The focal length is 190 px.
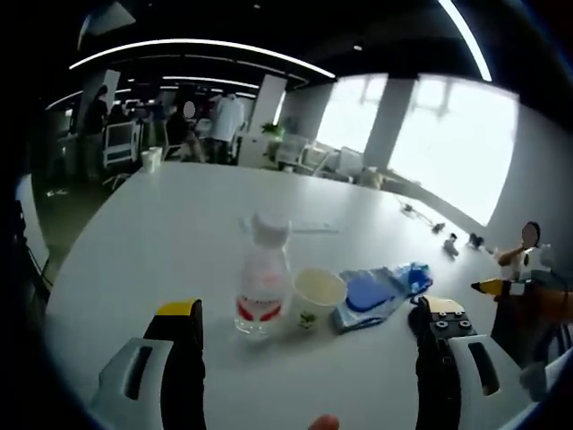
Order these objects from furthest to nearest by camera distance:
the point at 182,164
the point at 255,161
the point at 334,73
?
the point at 334,73, the point at 255,161, the point at 182,164

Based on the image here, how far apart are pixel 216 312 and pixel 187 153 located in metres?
2.467

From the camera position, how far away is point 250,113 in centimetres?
484.1

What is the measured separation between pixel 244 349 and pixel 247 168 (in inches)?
34.61

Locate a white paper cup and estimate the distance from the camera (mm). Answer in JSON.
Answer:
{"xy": [317, 294], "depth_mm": 240}

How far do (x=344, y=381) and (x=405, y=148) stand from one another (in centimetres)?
292.6

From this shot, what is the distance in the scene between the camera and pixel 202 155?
7.269ft

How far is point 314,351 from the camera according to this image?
8.64 inches

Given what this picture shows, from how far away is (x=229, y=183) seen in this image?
0.688m

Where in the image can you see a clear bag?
(376, 291)

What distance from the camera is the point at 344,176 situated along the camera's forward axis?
6.915ft

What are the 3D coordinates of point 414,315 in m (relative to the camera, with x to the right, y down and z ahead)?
(0.225, 0.195, 0.304)

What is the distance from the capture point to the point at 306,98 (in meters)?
4.828

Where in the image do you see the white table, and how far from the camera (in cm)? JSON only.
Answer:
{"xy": [152, 242], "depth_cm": 29.5}

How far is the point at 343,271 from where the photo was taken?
378mm

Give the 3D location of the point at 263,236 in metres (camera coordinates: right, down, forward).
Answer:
(-0.032, 0.013, 0.148)

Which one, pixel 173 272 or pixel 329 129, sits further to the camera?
pixel 329 129

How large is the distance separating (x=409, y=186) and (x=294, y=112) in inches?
184.95

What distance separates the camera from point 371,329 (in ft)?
0.901

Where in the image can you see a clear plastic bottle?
[262,278]

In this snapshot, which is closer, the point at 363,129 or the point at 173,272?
the point at 173,272
